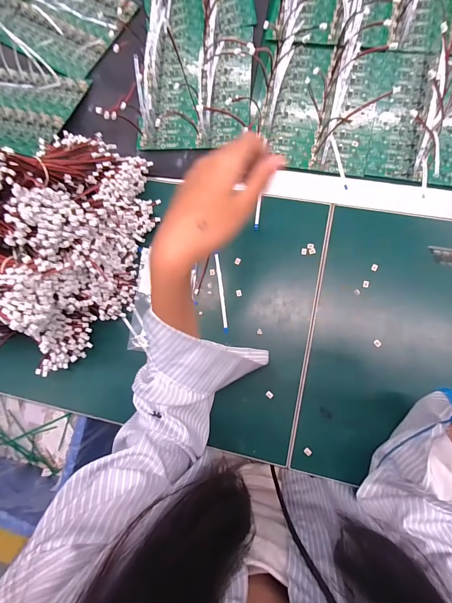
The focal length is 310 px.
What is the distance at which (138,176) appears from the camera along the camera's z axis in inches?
16.80

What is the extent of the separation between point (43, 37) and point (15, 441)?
2.666 feet

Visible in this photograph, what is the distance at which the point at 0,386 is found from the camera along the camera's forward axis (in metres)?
0.463

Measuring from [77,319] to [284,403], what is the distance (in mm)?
295

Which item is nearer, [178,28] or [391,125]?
[391,125]

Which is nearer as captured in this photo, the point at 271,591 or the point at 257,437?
the point at 271,591

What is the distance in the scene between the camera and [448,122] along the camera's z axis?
0.417 meters

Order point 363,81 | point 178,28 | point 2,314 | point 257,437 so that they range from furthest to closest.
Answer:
point 178,28, point 363,81, point 257,437, point 2,314

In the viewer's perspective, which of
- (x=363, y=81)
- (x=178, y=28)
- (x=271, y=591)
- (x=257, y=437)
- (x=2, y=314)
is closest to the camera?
(x=271, y=591)

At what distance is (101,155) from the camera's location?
1.340ft

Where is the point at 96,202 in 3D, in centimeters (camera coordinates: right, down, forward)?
(-15.5, -11.8, 36.9)

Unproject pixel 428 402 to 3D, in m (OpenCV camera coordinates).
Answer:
(0.195, 0.097, 0.298)

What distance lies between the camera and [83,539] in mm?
191

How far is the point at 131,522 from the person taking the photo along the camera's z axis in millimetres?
203

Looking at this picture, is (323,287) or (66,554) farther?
(323,287)

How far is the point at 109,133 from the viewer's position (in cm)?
46.3

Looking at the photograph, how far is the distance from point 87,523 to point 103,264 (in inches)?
11.08

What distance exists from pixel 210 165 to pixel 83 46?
0.462 meters

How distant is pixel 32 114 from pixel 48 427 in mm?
629

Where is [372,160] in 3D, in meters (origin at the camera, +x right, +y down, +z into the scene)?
(0.200, -0.192, 0.422)

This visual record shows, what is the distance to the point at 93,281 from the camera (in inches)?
15.55

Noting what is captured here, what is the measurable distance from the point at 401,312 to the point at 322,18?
1.487ft

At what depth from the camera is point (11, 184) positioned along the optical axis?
1.012 ft
